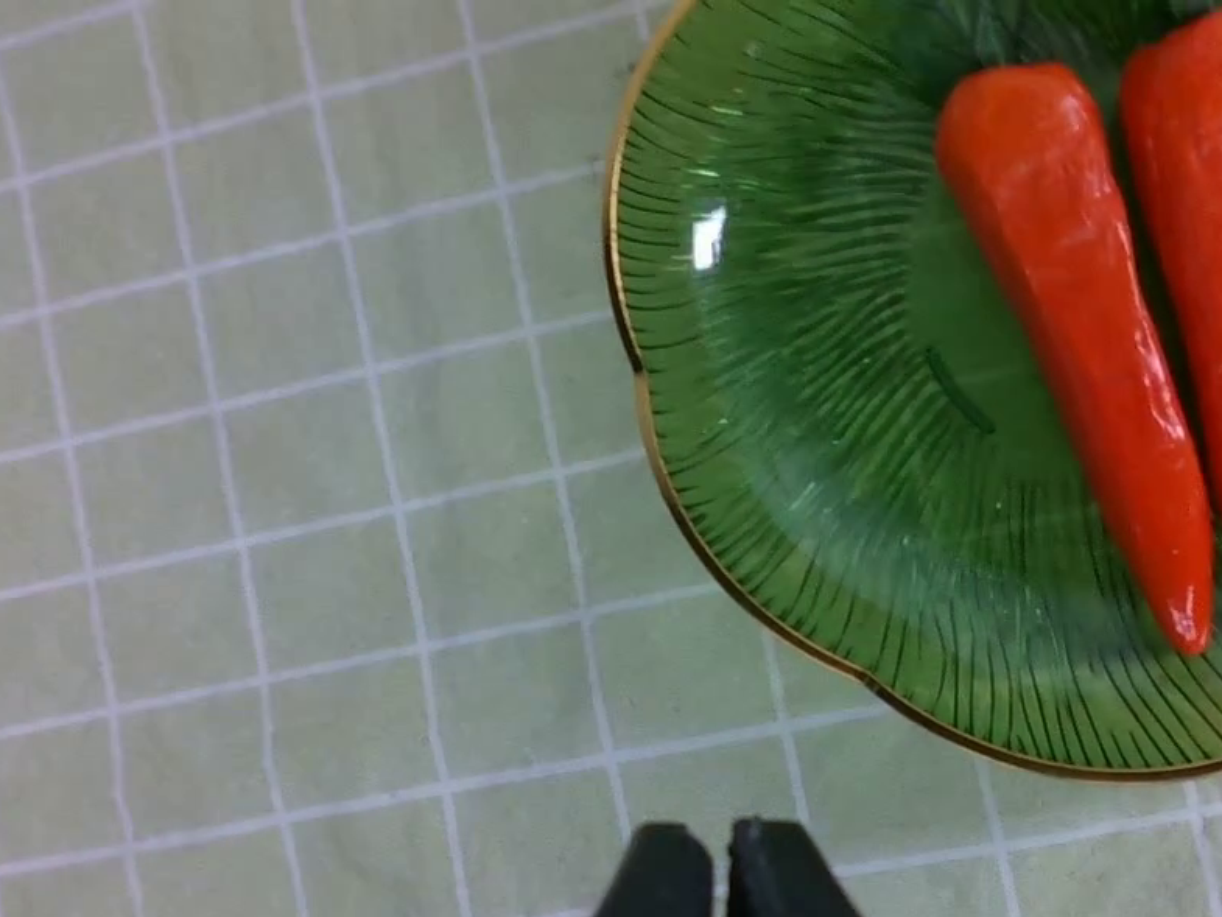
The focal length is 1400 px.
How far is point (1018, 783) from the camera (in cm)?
35.5
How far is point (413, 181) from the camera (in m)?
0.39
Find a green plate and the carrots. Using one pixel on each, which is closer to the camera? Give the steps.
Green plate: pixel (804, 389), depth ≈ 36.5 cm
Carrots: pixel (1084, 341), depth ≈ 32.7 cm
Comparison: 32.7 < 36.5
Closer: carrots
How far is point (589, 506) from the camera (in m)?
0.38
